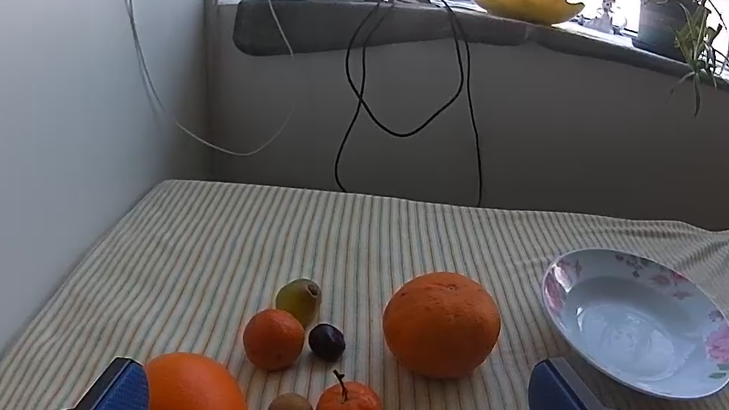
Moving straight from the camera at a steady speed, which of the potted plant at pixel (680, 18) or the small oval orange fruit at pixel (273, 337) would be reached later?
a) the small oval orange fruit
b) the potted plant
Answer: b
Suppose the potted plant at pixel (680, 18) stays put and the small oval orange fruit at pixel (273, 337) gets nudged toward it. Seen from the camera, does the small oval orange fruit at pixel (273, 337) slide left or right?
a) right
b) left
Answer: a
